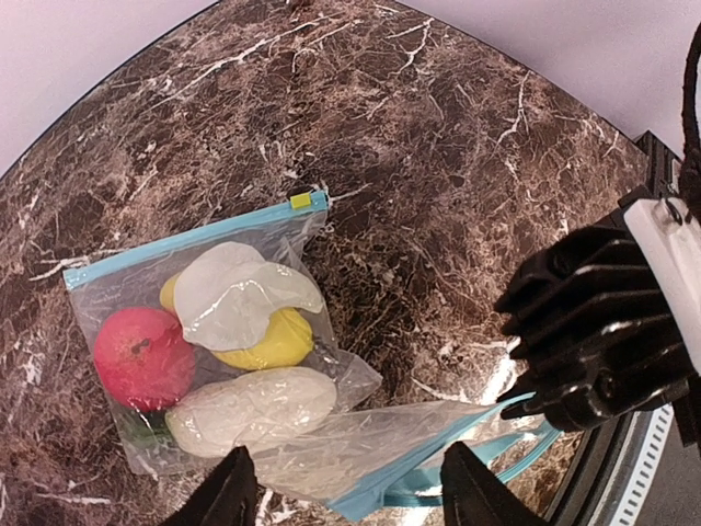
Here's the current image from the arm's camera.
the depth at the point at (90, 375) in centimetres? Leave out the unit.
26.9

hey which is further back, the point at (176, 104) or the point at (597, 491)
point at (176, 104)

What is the true 3D distance from the point at (79, 153) to the point at (125, 212) in centimetres? Leave out the unit.
12.2

how far between the point at (259, 256) and the point at (105, 361)
In centimetres, please. Leave out the unit.
13.0

How far into the scene is the point at (105, 361), counting from the camera in centimetres? Leave out the unit.
21.4

Estimate depth: the point at (125, 212). In centimetres, please. Leave out the unit.
33.0

How much farther than the point at (259, 256) is the point at (79, 153) from the camera in centimetres? Leave out the unit.
10.4

